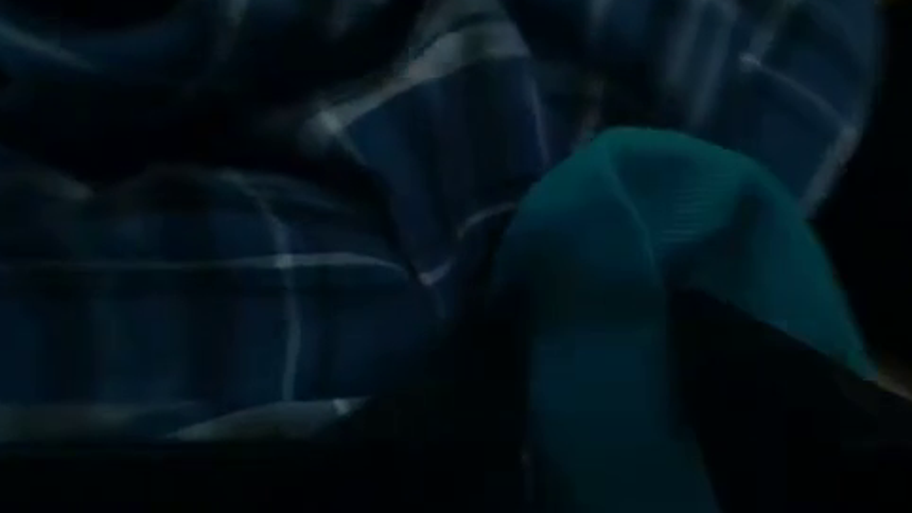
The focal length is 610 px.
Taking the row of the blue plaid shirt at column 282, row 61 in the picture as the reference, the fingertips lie below it.
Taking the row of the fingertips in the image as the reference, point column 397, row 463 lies below it.
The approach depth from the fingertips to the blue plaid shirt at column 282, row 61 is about 2 centimetres.
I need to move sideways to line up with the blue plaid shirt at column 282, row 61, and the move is 6 centimetres to the left.
